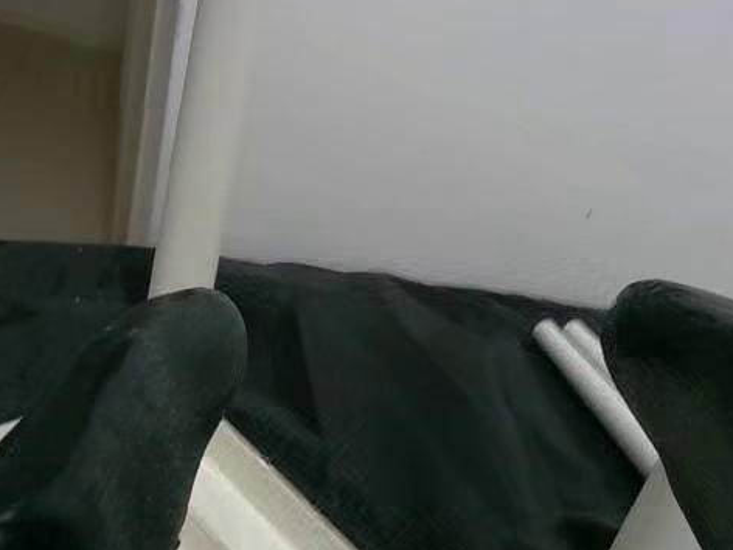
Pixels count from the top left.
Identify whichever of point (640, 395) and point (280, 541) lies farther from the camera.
Point (280, 541)
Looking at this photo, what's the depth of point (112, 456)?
2.4 inches
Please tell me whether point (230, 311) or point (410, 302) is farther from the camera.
Point (410, 302)
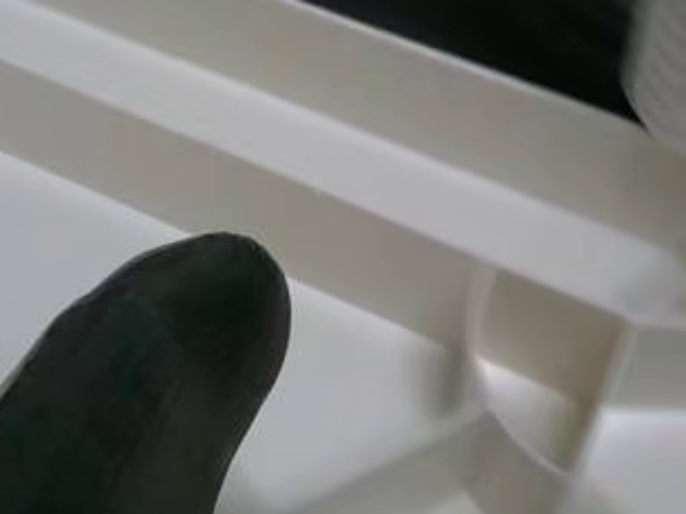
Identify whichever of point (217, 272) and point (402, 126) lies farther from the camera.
Point (402, 126)
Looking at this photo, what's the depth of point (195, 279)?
3.4 inches
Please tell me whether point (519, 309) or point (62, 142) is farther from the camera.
Point (62, 142)
